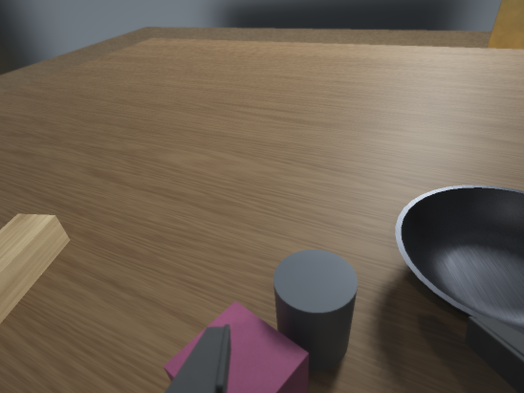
The side of the gripper that the bowl @ (490,254) is on is the right.
The side of the gripper that the block @ (1,275) is on is the left.
The side of the gripper that the cube @ (255,383) is on is the left.
The side of the gripper that the spot at pixel (413,320) is on is the right.
The side of the gripper that the spot at pixel (196,241) is on is the left.
The approach depth from the fingertips to the cube @ (255,383) is about 11 millimeters.
For the fingers to point right at the cube @ (255,383), the wrist-cam view says move down.
The remaining forward travel before the fingers are even with the block @ (1,275) is 96 millimeters.
